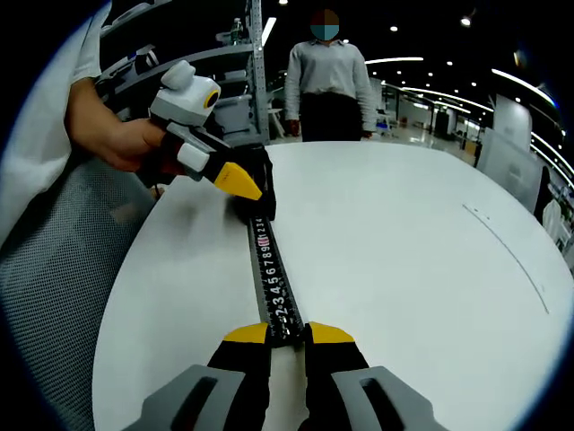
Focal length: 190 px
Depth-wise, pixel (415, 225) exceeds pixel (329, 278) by 53 millimetres.
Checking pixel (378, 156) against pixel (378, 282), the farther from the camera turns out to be pixel (378, 156).
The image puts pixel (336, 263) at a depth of 183 millimetres.
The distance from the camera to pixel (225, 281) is 172 millimetres.
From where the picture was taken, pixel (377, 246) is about 195 millimetres away.
